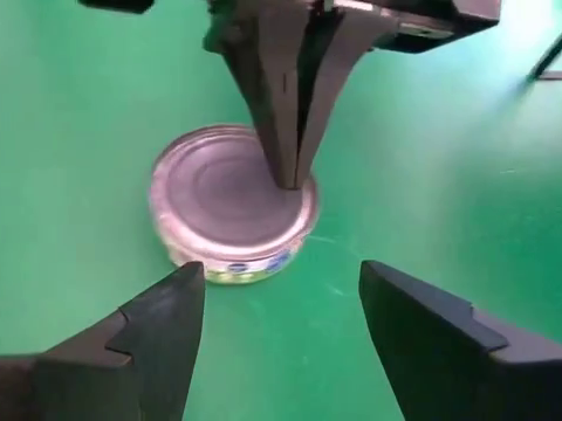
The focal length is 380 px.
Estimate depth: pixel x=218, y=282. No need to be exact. Around 19 cm.
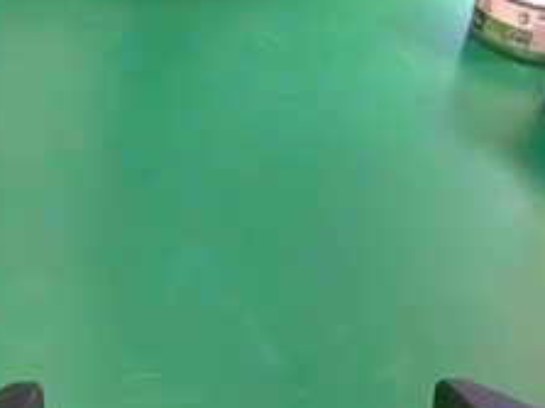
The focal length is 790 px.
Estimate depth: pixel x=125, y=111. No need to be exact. Around 39 cm.
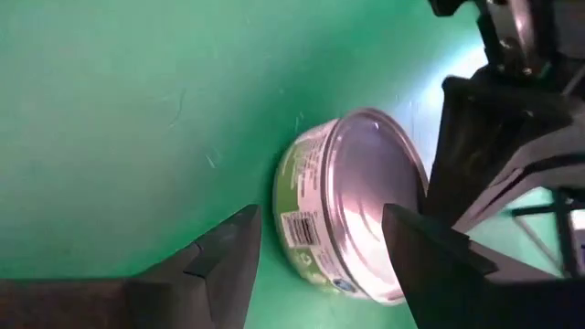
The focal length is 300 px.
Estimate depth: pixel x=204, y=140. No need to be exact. Around 12 cm.
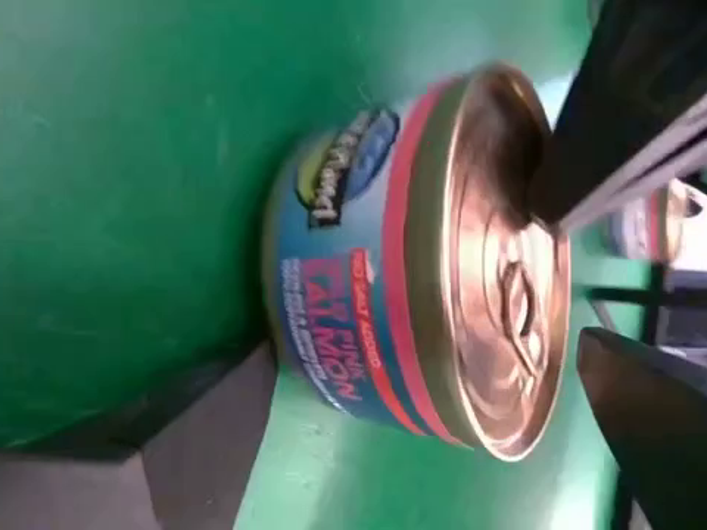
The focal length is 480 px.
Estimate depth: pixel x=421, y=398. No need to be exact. Around 9 cm.
